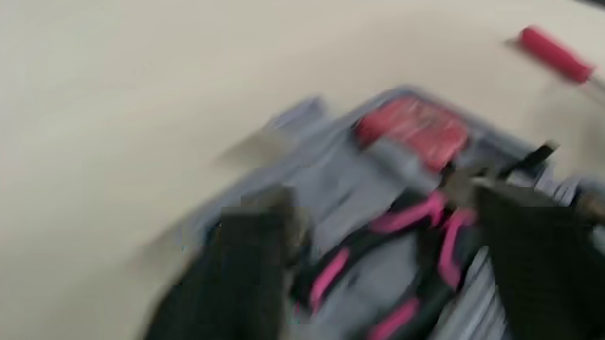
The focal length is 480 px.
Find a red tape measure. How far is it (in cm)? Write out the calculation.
Pixel: (418, 127)
Edge pixels: (368, 114), (462, 148)
Apparent span = √((462 − 368)² + (148 − 114)²) = 100 px
Actual span ≈ 6.1 cm
Distance = focal length × actual span / apparent span = 480 × 6.1 / 100 = 29.3 cm
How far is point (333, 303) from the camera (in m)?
0.194
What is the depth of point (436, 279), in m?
0.209
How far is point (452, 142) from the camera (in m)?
0.291
